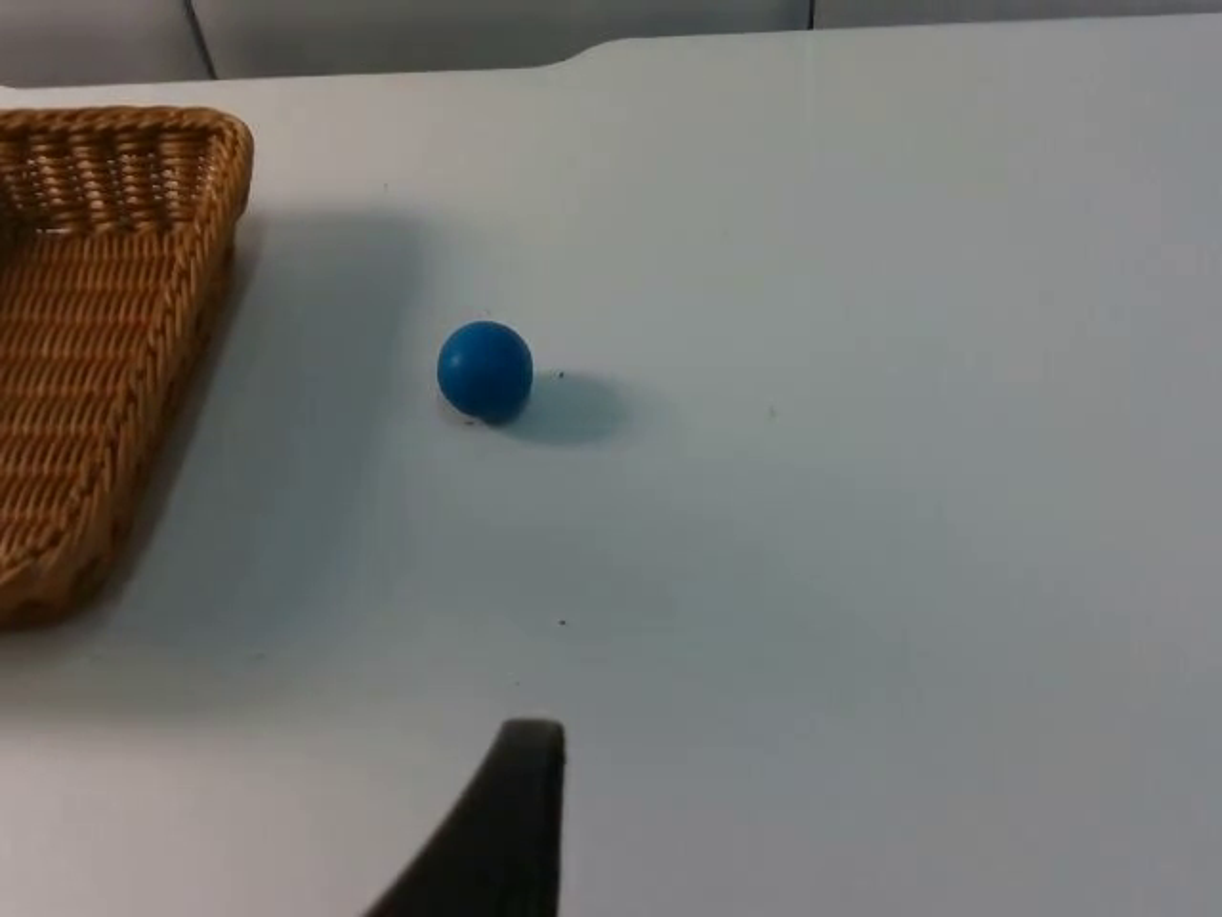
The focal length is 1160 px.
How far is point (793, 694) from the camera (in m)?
0.428
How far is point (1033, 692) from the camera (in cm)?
42.4
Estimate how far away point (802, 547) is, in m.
0.473
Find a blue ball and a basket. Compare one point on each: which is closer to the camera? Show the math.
Blue ball: pixel (485, 367), depth ≈ 50.1 cm
Basket: pixel (121, 199), depth ≈ 60.3 cm
Compare the depths: 50.1 < 60.3
Answer: blue ball
